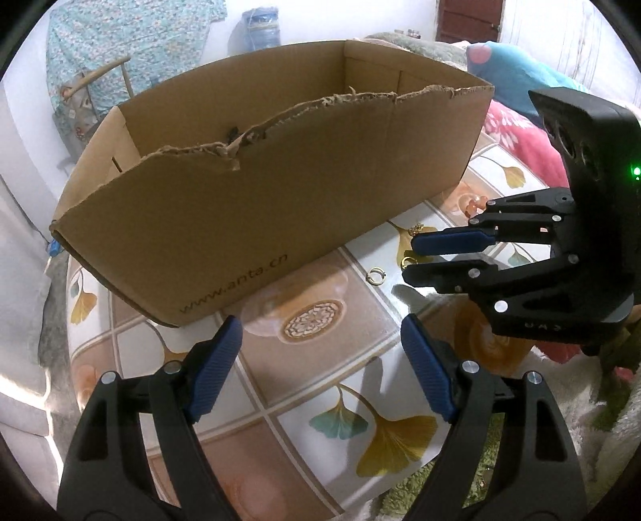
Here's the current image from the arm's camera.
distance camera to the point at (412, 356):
3.8 inches
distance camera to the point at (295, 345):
5.5 inches
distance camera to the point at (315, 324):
5.8 inches
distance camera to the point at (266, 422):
4.4 inches
